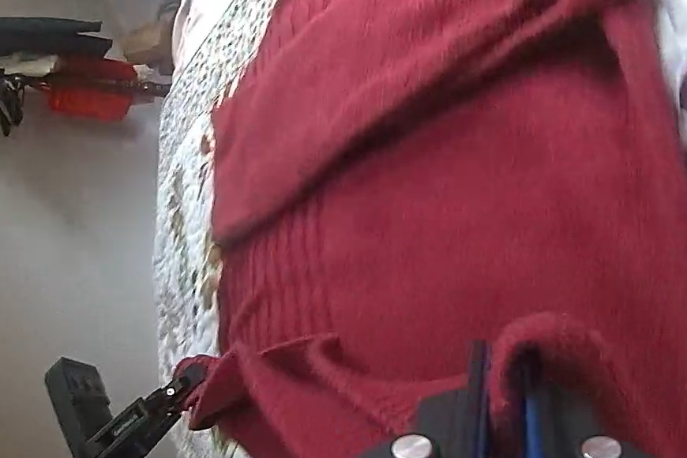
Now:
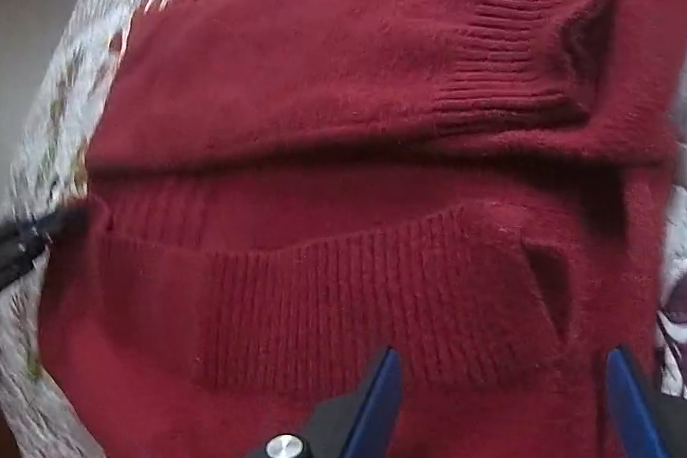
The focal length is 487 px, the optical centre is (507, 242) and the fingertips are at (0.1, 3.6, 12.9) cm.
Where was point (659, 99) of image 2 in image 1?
out of view
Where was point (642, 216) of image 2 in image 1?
[629, 44]
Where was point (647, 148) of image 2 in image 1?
out of view
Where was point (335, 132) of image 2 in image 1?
[386, 103]
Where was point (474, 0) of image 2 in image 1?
out of view
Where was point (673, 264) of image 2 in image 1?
[673, 70]
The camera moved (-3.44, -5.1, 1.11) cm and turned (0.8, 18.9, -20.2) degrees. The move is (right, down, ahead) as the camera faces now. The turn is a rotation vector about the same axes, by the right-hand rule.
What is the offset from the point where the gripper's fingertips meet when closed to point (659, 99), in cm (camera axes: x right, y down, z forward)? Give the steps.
Match in image 1: out of view, so can't triangulate
Depth by eye ~ 16.1 cm
Right of the camera ~ 5.4 cm
Down from the camera ~ -5.1 cm
Offset = (right, down, depth) - fingertips = (5.4, -5.1, 16.1) - (0.1, 3.6, 12.9) = (5.3, -8.7, 3.2) cm
Between the fingers? no
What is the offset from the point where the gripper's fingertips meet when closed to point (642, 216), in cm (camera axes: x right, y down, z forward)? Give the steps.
Match in image 1: (629, 44)
Lens distortion: too large to triangulate
Depth by eye ~ 15.5 cm
Right of the camera = (x - centre x) * depth / focal length = (642 - 507) * 15.5 / 487 = 4.3 cm
Down from the camera = (y - centre y) * depth / focal length = (216 - 242) * 15.5 / 487 = -0.8 cm
Offset = (right, down, depth) - fingertips = (4.3, -0.8, 15.5) - (0.1, 3.6, 12.9) = (4.2, -4.4, 2.6) cm
Between the fingers? no
